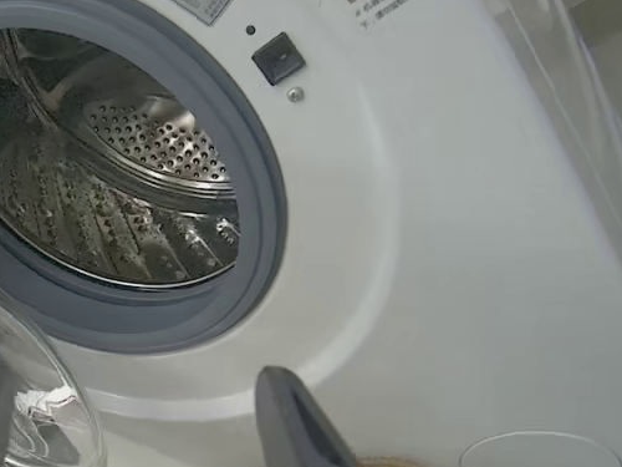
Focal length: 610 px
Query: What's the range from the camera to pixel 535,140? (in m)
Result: Roughly 0.345 metres.
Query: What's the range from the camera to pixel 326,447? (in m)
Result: Roughly 0.085 metres.
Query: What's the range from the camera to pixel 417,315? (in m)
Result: Roughly 0.432 metres.
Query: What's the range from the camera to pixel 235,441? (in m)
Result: Roughly 0.567 metres.
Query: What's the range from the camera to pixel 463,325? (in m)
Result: Roughly 0.431 metres.
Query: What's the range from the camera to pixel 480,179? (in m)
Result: Roughly 0.363 metres.
